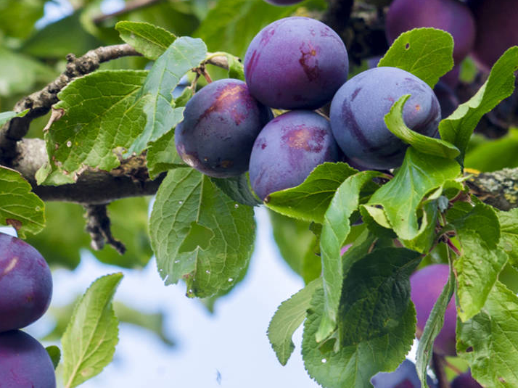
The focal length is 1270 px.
the cluster of plums @ [301, 130] camera depth (mm): 457
range to point [191, 115] (mm): 470
estimated 3D distance, the cluster of plums @ [301, 130] to point [191, 115] (mm): 43
distance camera to point [100, 101] (mm): 471
point [287, 109] camera depth (mm): 476
dist point [100, 101] to point [287, 109] (mm): 70
